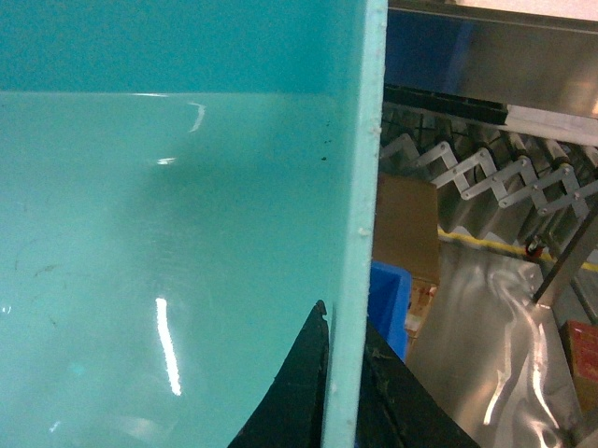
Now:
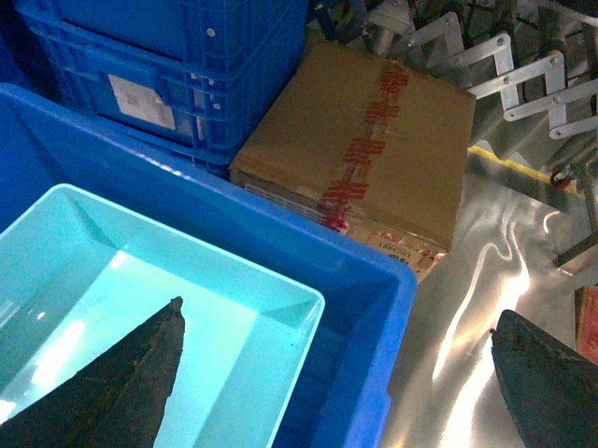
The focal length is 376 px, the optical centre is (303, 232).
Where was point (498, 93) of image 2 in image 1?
[452, 181]
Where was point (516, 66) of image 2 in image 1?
[459, 161]
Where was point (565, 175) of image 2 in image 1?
[536, 244]
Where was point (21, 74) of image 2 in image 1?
hidden
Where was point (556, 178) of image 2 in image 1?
[530, 249]
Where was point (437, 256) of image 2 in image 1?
[431, 290]
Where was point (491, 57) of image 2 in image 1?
[440, 158]
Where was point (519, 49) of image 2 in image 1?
[458, 150]
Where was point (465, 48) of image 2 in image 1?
[420, 154]
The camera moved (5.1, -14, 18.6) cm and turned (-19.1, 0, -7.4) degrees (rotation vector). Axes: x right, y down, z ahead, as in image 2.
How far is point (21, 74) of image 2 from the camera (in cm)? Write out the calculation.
Match in image 1: hidden, so can't triangulate
Depth by eye ≈ 59.6 cm
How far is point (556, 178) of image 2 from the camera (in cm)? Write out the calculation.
Match in image 1: (530, 249)
Lens distortion: small
With the camera's turn undone = (530, 249) rotated by (19.1, 0, 7.4) degrees = (540, 152)
Parallax in y = 152 - 178 = -26 px
Pixels from centre = 152 - 232 = -80 px
Depth = (focal length × move down - pixels from centre × move ahead) / parallax = (376 × (-14) - (-80) × 18.6) / (-26) = (-5264 - (-1488)) / (-26) = -3776 / (-26) = 145.2 cm
